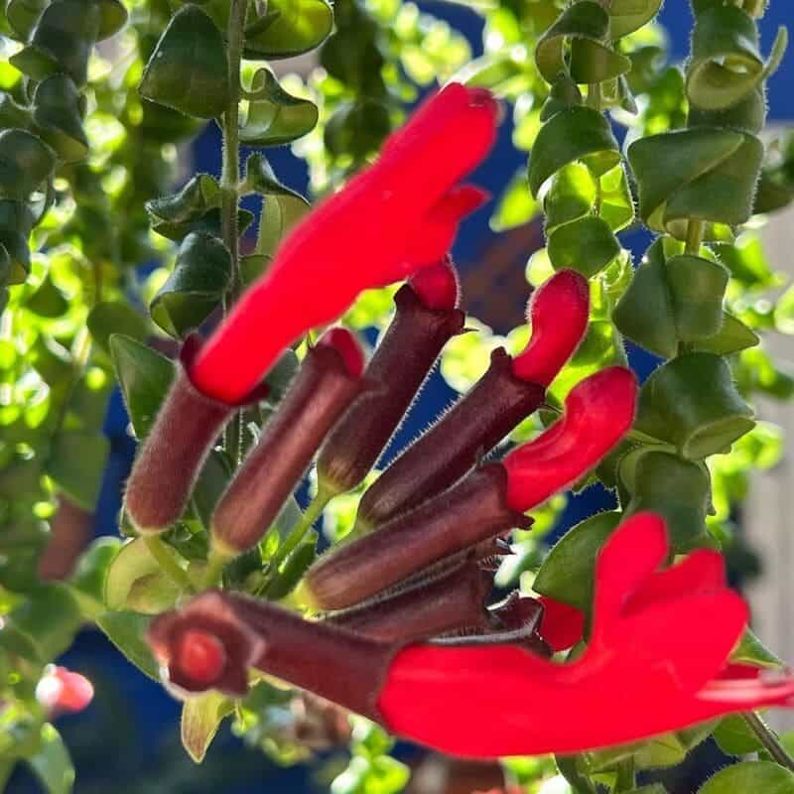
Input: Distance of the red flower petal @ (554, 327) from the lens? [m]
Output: Roughly 0.232 meters
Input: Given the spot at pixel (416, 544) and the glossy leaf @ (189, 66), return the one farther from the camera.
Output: The glossy leaf @ (189, 66)
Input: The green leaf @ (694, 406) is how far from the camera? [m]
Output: Roughly 0.238 meters
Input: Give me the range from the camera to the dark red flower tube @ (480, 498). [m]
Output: Roughly 0.223 meters
